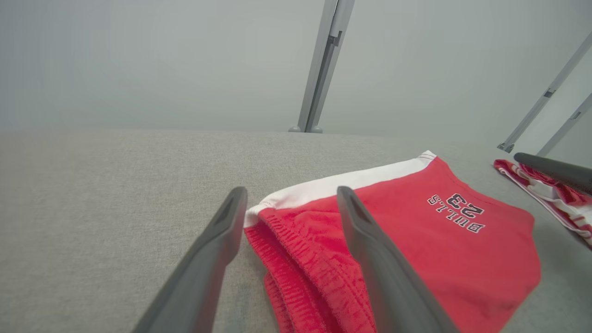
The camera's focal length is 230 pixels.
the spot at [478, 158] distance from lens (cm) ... 42.8
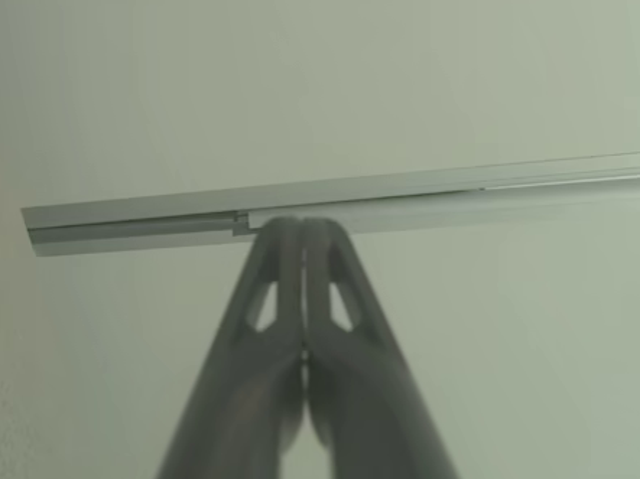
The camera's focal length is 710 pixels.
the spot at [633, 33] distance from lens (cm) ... 64.5
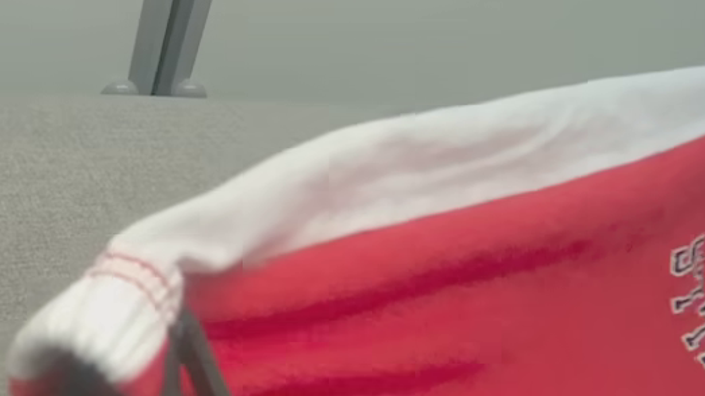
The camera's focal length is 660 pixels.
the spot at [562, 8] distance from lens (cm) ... 84.9
